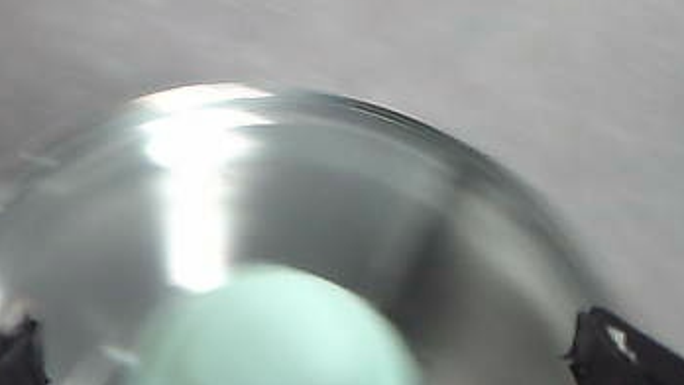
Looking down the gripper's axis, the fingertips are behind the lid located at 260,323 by 1.9 centimeters.
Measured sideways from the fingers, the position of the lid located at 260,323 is 0.9 centimeters left.
